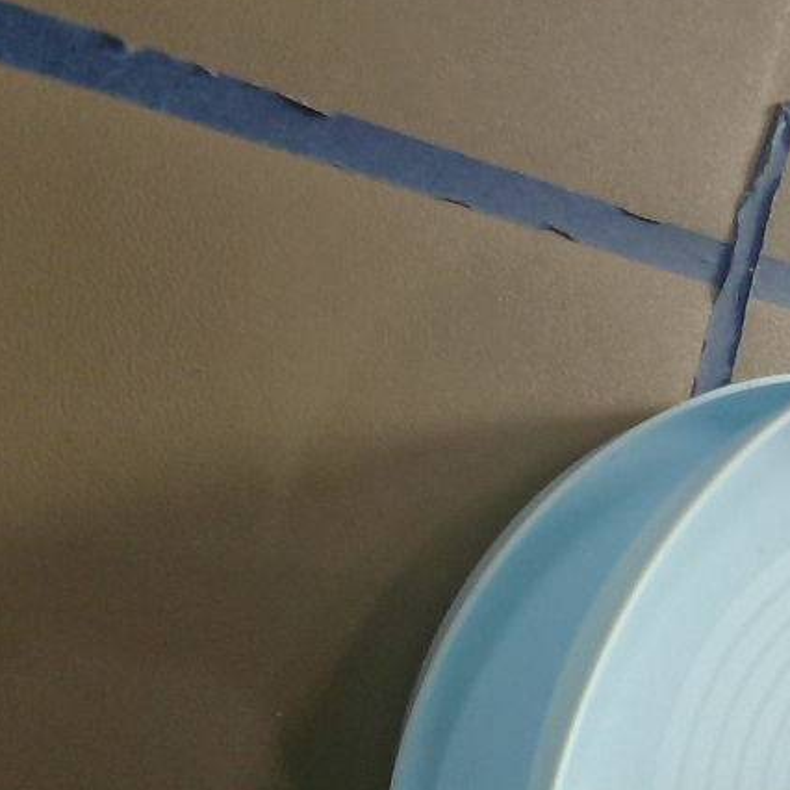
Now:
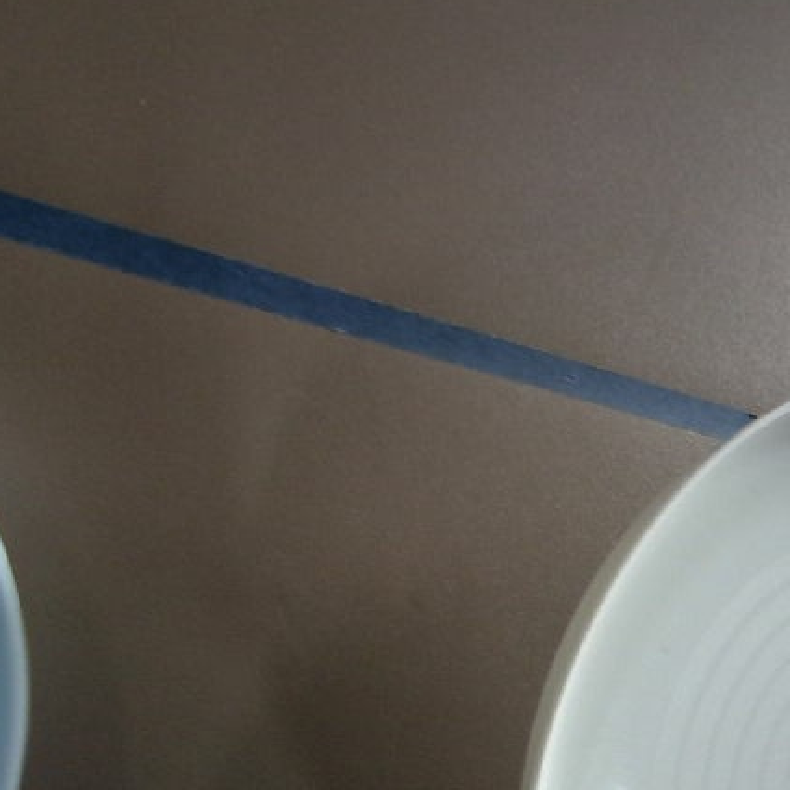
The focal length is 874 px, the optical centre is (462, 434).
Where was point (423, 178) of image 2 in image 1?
out of view
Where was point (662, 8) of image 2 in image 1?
out of view
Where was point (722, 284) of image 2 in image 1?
out of view
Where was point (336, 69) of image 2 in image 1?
out of view
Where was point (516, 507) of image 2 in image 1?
out of view
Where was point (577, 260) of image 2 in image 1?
out of view
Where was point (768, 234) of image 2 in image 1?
out of view
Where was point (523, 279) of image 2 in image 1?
out of view
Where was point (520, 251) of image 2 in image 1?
out of view
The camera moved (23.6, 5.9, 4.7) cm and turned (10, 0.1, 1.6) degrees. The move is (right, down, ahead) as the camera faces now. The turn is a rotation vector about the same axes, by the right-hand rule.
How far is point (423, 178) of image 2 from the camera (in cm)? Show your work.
Same point in image 1: out of view, so can't triangulate
Depth ≈ 22.6 cm
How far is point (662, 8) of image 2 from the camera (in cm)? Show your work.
Same point in image 1: out of view, so can't triangulate
Depth ≈ 26.1 cm
